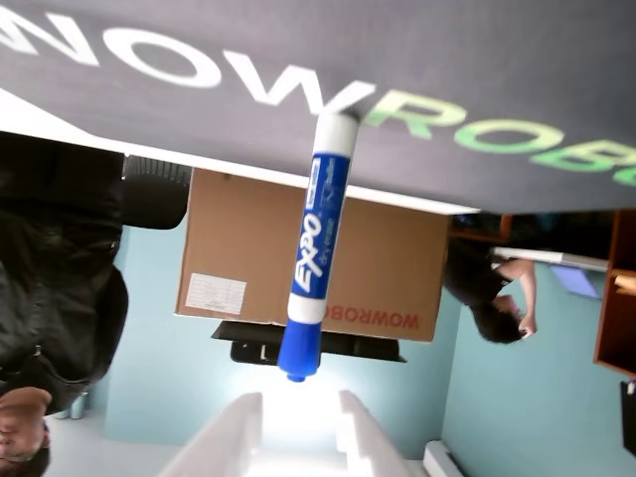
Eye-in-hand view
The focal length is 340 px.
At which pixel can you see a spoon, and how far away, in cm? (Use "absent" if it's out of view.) absent
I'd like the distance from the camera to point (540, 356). 210.7 centimeters.
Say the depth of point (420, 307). 54.9 centimeters.
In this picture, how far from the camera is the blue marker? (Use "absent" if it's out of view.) 14.7 centimeters.
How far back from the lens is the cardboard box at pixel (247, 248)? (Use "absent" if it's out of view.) 51.2 centimeters.
